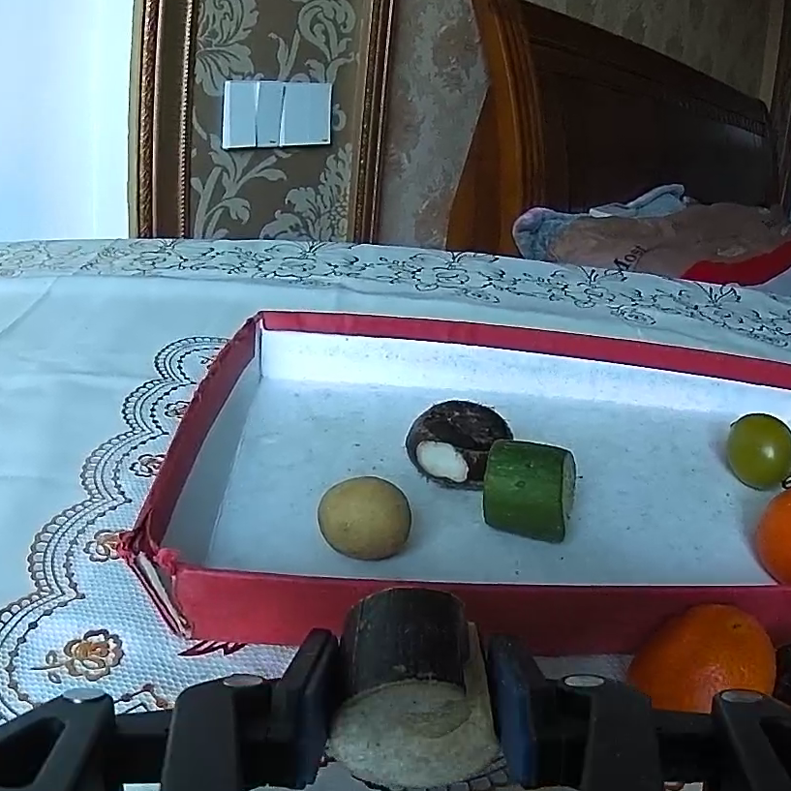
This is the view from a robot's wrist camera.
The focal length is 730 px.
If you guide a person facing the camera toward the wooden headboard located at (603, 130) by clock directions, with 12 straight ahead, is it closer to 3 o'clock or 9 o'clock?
9 o'clock
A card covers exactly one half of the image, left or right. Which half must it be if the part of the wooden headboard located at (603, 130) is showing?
left
